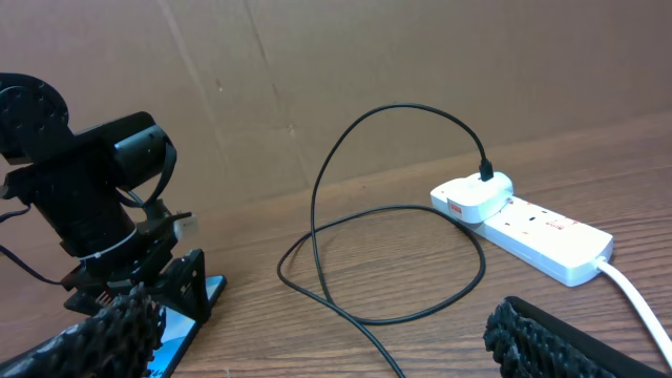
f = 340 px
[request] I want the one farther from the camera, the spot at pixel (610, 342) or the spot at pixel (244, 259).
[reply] spot at pixel (244, 259)
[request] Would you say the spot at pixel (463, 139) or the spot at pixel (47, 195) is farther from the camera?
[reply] spot at pixel (463, 139)
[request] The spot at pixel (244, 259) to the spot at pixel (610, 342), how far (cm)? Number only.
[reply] 42.0
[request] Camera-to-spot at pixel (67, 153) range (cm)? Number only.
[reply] 28.9
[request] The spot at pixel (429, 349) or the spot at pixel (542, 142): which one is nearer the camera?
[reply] spot at pixel (429, 349)
